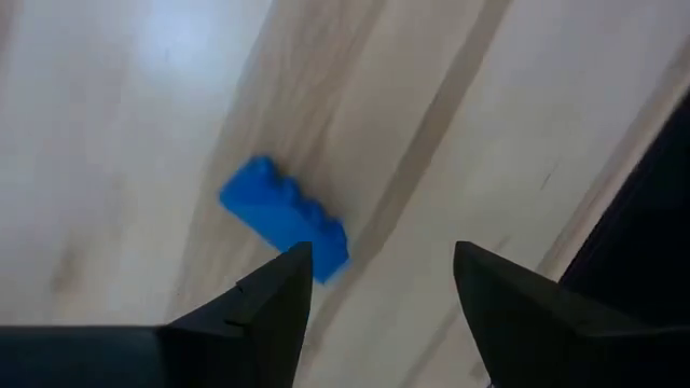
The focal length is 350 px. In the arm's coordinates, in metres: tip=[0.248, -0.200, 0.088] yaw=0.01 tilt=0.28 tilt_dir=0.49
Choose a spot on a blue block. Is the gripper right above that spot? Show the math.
Blue block: at (283, 216)
Spot straight below the gripper: (330, 203)
Offset right in the picture: about -0.026 m
Offset up in the picture: about 0.004 m
Picture right, in the arm's axes = (cos(yaw), sin(yaw)) = (cos(0.01), sin(0.01)) = (1.000, 0.010)
Picture up, in the arm's axes = (-sin(yaw), cos(yaw)) = (-0.010, 1.000)
Move = offset right * picture right + offset up * picture up = -0.026 * (1.000, 0.010) + 0.004 * (-0.010, 1.000) = (-0.026, 0.004) m
New position = tip + move = (0.248, -0.200) + (-0.026, 0.004) = (0.222, -0.196) m
Length of the move = sqrt((-0.026)^2 + 0.004^2) = 0.026 m
Lined up (within 0.02 m)? 0.026 >= 0.02, so no
